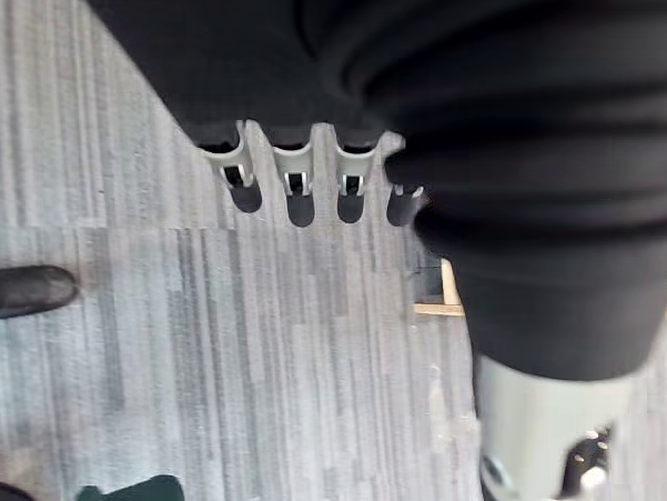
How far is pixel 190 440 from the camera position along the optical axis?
58.6 cm

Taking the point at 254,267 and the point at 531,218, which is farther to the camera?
the point at 254,267

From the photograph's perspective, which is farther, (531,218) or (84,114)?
(84,114)

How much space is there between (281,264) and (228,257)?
0.103m

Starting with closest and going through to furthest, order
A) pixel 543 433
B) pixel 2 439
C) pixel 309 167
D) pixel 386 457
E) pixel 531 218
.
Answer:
pixel 531 218
pixel 543 433
pixel 309 167
pixel 2 439
pixel 386 457

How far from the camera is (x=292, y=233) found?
2.248 feet

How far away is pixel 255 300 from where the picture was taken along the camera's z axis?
647 mm

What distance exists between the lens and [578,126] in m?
0.044

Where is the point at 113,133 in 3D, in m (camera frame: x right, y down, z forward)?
(-0.357, -0.189, 0.555)

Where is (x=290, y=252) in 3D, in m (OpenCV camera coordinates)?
(-0.088, 0.005, 0.681)

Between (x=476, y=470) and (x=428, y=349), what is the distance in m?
0.415

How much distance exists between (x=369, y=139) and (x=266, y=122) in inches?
1.85

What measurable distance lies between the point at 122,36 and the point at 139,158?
1.941 feet

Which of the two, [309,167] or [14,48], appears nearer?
[309,167]

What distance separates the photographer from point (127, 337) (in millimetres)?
557

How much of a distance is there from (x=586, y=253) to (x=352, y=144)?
0.101 metres

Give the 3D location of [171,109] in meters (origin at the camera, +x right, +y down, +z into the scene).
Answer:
(-0.041, -0.036, 0.087)

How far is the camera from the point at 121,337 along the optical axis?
1.817ft

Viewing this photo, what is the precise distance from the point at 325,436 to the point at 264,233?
44.6cm

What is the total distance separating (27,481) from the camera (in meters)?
0.488

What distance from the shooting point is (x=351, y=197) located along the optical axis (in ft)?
0.578

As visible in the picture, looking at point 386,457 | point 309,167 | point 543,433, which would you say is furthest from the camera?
point 386,457

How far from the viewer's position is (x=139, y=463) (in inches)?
21.79
